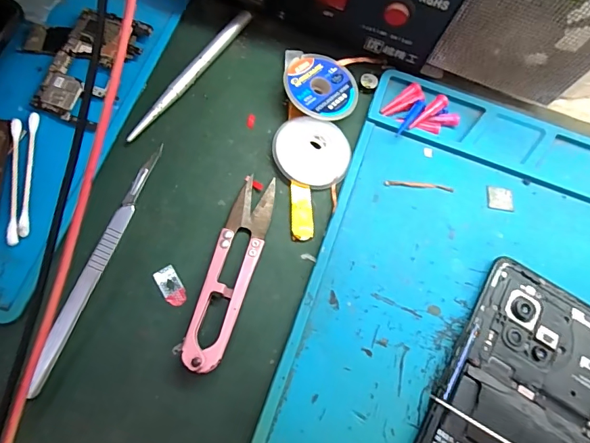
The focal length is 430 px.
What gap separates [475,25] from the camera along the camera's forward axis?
232mm

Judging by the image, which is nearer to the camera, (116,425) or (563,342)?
(116,425)

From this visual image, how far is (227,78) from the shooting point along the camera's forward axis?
255mm

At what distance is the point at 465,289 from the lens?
0.763 ft

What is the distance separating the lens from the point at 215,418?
0.653 ft

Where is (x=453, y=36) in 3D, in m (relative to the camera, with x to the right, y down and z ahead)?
(0.089, -0.105, 0.241)

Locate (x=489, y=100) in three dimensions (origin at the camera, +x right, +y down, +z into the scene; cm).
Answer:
(12.0, -7.6, 27.0)

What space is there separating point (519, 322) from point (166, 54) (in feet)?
0.808

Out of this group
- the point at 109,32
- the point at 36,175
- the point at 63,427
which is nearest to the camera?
the point at 63,427

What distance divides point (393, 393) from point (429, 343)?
30 millimetres

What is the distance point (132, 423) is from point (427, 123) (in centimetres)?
22.0

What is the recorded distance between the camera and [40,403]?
192 mm

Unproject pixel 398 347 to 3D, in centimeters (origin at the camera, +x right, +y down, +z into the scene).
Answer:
(5.0, 6.0, 21.8)

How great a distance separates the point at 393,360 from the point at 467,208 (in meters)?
0.093

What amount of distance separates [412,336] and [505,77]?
161 millimetres

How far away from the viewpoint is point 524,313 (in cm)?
22.4

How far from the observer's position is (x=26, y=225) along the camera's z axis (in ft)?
0.683

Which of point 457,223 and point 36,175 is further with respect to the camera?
point 457,223

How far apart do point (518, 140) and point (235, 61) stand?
177 mm

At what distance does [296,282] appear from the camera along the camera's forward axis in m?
0.225

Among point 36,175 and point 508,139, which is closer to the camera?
point 36,175

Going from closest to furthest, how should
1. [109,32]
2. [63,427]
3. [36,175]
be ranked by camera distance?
[63,427] < [36,175] < [109,32]

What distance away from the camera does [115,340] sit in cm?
20.3
